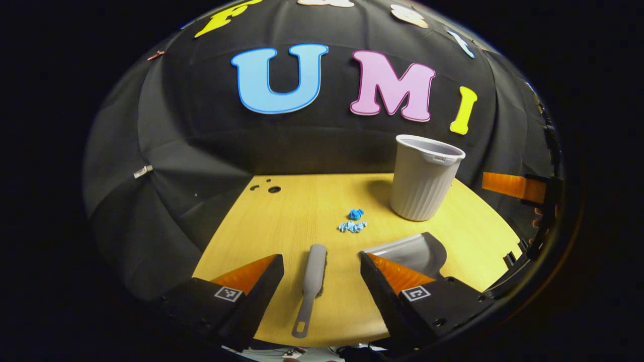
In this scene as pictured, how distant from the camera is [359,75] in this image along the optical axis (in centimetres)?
41.7

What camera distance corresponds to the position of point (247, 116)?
1.602ft

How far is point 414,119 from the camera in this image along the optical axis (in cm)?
50.8

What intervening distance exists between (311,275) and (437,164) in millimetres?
393

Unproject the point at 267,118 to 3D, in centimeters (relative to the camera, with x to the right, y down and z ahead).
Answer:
(-19.2, -26.2, 50.7)

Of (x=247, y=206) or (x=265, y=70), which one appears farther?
(x=247, y=206)

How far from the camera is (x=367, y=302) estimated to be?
0.753 ft

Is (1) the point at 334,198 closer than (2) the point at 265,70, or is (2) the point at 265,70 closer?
(2) the point at 265,70

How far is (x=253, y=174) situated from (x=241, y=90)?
407 mm

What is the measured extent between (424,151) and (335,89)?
366mm

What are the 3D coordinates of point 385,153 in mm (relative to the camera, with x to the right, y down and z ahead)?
(271, -145, 630)

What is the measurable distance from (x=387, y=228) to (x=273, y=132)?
0.533 meters

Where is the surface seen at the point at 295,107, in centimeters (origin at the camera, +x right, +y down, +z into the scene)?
(-8.9, -29.3, 48.6)

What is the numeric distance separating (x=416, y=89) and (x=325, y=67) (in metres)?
0.345

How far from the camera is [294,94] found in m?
0.451

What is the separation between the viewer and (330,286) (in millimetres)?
277

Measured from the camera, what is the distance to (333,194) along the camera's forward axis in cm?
60.7

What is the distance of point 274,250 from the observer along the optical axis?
0.369m

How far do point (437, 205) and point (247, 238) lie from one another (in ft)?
1.907

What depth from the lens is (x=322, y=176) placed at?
0.747m
